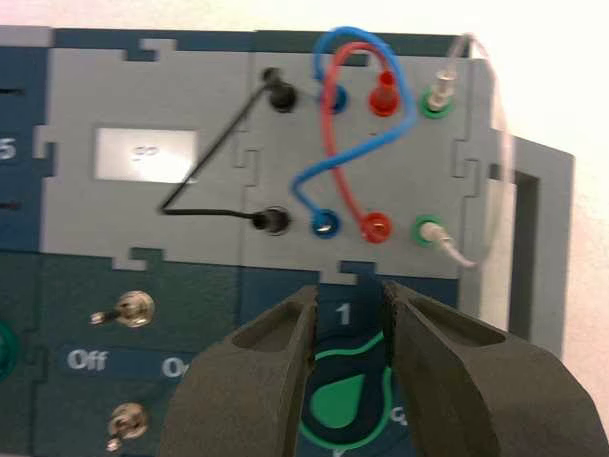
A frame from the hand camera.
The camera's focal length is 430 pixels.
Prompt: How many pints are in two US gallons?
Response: There are 16 US pints in two US gallons.

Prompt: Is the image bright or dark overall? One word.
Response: Bright

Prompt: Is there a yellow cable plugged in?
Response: No, there's no yellow cable.

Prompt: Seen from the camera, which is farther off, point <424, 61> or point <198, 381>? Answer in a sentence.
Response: Point <424, 61> is the more distant one.

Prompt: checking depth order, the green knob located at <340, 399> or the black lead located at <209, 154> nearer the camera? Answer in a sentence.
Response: The green knob is closest.

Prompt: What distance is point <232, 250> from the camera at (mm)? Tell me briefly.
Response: Looks like 199 mm.

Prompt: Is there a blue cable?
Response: Yes, a curved blue cable is plugged into the panel.

